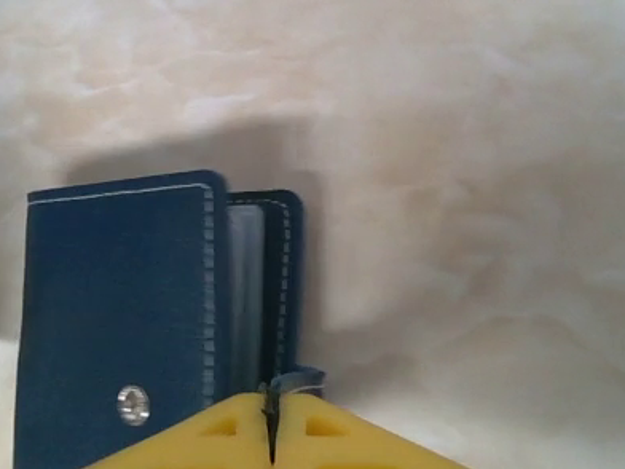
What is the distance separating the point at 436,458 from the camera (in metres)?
0.07

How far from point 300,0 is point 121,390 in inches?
4.29

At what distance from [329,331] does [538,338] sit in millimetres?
48

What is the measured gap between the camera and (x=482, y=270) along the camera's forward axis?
0.486 ft

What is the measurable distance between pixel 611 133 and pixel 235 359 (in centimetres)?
9.9

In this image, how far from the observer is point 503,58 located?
15.0cm

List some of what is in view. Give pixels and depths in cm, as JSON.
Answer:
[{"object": "wallet", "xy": [120, 313], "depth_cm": 14.3}]

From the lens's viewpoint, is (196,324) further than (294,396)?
Yes

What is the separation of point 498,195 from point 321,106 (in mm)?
49

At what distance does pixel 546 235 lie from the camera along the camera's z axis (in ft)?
0.47

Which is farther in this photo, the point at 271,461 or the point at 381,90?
the point at 381,90

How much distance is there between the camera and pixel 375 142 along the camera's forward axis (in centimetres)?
15.7

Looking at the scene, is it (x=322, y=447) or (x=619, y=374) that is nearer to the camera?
(x=322, y=447)

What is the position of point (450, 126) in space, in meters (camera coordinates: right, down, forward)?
(0.033, -0.026, 0.152)

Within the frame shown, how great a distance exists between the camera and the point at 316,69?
6.43 inches

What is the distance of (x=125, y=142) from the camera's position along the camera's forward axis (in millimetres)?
179

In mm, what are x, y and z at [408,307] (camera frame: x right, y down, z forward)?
(23, 17, 152)

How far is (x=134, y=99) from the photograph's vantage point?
17.9cm
